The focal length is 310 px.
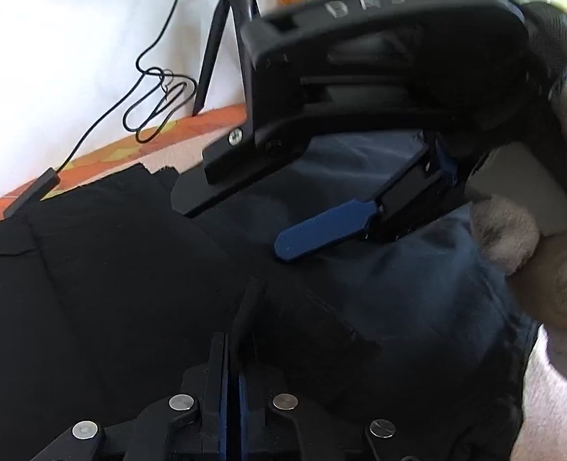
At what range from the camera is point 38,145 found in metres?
0.262

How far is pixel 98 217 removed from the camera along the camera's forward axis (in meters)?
0.181

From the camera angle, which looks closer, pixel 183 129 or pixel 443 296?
pixel 443 296

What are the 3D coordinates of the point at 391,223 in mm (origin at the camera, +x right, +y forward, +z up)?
(58, 159, 4)

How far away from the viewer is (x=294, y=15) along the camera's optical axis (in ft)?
0.198

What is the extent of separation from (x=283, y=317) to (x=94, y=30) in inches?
13.19

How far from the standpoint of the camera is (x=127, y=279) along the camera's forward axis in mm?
151

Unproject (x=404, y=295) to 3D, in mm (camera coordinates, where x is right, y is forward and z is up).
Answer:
(62, 147, -31)

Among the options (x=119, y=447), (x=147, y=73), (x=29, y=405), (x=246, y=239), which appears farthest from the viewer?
(x=147, y=73)

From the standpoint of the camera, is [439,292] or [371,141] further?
[371,141]

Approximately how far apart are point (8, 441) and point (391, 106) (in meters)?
0.203

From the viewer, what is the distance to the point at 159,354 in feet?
0.406

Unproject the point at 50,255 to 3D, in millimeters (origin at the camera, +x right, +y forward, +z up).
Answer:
(-146, 155, -13)

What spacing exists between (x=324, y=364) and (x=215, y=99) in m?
0.352

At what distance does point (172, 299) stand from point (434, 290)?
0.135m

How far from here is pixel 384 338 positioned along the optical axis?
0.131 meters

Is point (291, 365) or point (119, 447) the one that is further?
point (291, 365)

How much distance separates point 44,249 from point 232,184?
0.149m

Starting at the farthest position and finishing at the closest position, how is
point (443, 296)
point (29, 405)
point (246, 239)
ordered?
point (246, 239) → point (443, 296) → point (29, 405)

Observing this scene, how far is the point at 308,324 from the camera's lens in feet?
0.450

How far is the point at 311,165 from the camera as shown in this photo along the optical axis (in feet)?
0.761

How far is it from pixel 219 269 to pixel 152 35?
0.290m

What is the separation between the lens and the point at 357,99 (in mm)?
79
